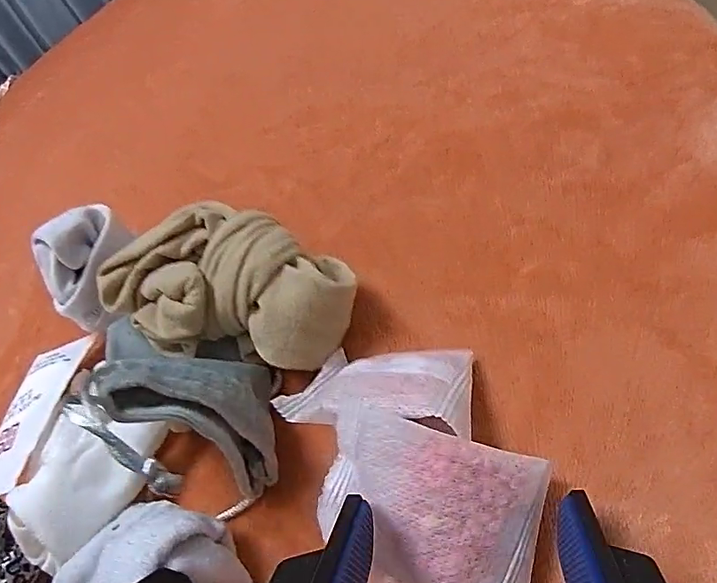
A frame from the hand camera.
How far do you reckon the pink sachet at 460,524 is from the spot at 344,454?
36 millimetres
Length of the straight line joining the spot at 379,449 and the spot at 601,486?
56 millimetres
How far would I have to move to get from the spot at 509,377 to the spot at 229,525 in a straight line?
101 millimetres
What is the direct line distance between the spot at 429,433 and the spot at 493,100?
160 millimetres
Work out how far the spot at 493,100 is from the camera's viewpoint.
229 millimetres
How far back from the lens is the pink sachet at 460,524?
118 millimetres
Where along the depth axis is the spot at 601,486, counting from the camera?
119 millimetres
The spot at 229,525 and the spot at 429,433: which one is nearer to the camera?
the spot at 429,433
